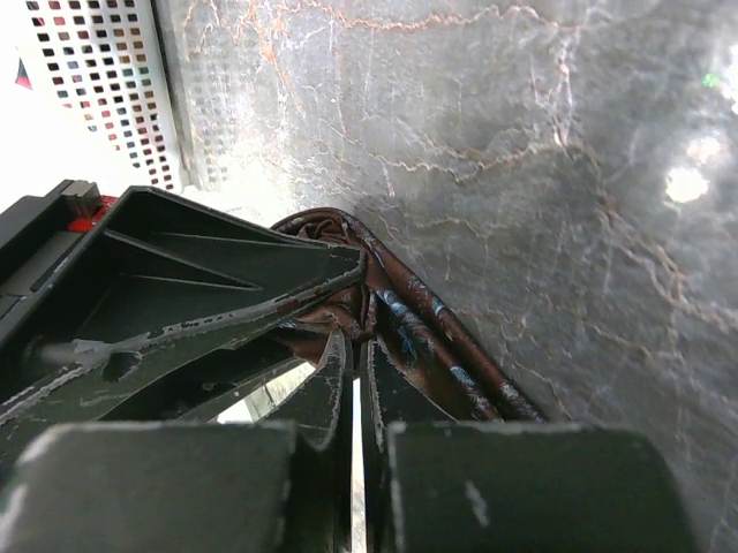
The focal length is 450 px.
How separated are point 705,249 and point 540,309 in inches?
1.43

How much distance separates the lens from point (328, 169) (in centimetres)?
17.5

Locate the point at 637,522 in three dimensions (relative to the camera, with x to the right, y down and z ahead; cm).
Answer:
(1.8, 1.7, 3.0)

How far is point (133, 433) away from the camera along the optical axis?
0.034 m

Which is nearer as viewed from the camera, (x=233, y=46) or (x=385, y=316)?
(x=385, y=316)

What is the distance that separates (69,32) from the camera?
0.357m

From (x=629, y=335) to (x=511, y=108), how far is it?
0.164 ft

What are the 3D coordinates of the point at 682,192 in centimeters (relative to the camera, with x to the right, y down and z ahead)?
(4.8, -1.3, 6.8)

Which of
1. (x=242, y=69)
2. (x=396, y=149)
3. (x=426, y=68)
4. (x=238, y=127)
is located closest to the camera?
(x=426, y=68)

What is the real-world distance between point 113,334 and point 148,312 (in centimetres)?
1.1

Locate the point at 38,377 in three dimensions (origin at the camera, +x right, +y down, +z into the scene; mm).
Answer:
(-79, 24, 107)

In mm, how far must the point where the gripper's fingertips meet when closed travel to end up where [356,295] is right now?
15

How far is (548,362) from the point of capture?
101 mm

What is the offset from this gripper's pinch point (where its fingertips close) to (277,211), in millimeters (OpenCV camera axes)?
(-46, -56, 95)

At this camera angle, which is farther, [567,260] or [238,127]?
[238,127]

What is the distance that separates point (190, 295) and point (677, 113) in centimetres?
12.6

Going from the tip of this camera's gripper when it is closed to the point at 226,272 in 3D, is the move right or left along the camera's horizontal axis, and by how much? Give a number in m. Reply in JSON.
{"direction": "left", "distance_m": 0.043}

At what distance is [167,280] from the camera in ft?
0.465

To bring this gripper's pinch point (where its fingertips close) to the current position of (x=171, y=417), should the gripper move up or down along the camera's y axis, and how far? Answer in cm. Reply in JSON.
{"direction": "down", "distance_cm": 2.2}

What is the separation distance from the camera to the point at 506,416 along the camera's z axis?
0.115 m

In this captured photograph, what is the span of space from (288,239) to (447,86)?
0.074 meters

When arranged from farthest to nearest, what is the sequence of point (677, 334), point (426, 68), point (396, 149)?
point (396, 149) > point (426, 68) > point (677, 334)

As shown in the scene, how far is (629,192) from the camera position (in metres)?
0.075

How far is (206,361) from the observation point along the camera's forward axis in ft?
0.475

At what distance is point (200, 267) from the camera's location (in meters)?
0.139

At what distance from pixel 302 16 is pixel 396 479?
16.6cm

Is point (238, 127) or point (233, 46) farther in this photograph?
point (238, 127)
